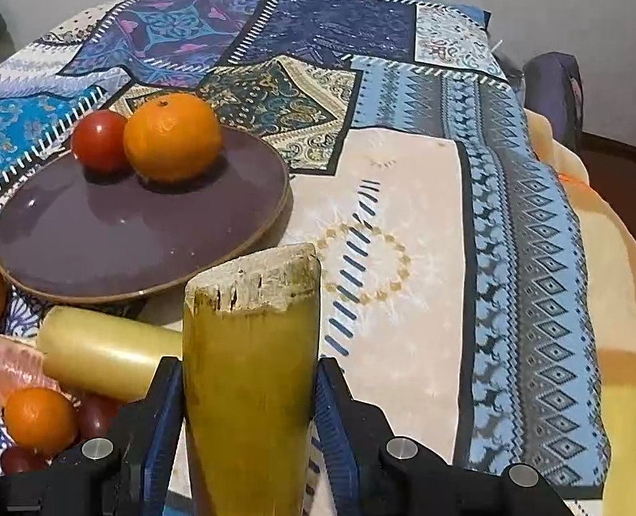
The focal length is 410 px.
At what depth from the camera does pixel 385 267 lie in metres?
0.224

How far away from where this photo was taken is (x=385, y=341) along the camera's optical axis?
0.197 metres

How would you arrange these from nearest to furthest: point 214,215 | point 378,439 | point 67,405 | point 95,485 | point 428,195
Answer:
point 95,485 → point 378,439 → point 67,405 → point 214,215 → point 428,195

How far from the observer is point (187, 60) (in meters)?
0.420

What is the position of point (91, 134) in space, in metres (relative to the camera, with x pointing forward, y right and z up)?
(0.246, -0.152, 0.087)

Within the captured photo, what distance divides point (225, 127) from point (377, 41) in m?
0.243

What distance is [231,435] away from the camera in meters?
0.101

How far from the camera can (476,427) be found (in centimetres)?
16.7

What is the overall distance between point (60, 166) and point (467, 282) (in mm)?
290

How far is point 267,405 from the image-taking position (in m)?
0.101

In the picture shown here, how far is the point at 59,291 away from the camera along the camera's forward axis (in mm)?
175

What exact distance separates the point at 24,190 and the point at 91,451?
0.249 metres

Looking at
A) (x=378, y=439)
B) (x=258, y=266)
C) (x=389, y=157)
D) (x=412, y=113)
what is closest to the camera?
(x=378, y=439)

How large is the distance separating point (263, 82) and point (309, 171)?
0.136 metres

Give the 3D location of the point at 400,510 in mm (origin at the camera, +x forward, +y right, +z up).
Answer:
(65, 17, -45)

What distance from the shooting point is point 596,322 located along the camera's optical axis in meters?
0.207

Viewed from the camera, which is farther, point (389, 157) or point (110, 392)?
point (389, 157)

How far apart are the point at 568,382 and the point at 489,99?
0.296m

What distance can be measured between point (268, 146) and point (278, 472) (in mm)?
213

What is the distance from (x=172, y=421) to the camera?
9.1 cm

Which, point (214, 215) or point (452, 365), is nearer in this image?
point (452, 365)

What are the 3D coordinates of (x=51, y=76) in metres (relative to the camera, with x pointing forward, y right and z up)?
(0.380, -0.301, 0.219)

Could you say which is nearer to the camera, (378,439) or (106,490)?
(106,490)
